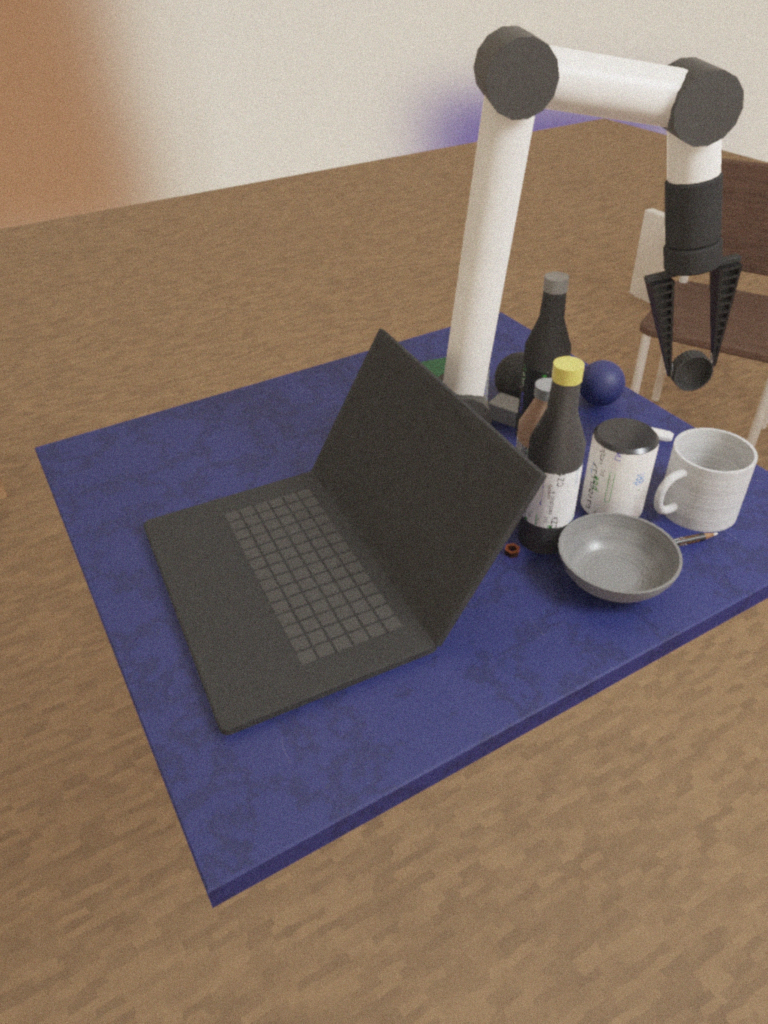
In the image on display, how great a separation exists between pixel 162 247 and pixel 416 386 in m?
3.84

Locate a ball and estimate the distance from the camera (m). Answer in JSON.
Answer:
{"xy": [602, 383], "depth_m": 1.077}

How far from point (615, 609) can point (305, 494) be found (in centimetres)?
39.7

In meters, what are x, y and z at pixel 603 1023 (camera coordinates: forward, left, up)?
(1.289, -0.376, -0.875)

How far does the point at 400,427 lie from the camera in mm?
855

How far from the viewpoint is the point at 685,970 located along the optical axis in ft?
4.43

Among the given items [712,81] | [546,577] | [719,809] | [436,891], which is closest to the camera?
[712,81]

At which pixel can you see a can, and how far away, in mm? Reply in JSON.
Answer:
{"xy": [619, 467], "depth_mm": 858}

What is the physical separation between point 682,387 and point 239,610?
1.939 feet

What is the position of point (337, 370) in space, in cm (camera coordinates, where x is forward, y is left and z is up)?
(122.5, 7.6, 23.0)

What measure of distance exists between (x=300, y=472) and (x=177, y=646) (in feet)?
1.04

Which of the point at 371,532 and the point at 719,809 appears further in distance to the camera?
the point at 719,809

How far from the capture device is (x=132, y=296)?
369.7cm

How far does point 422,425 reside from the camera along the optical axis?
2.703 feet

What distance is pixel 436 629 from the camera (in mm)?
761

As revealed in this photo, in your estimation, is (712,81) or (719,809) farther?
(719,809)

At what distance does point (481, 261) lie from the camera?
78.6cm

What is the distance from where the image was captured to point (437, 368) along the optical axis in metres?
1.14

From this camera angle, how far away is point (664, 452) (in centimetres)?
102.7
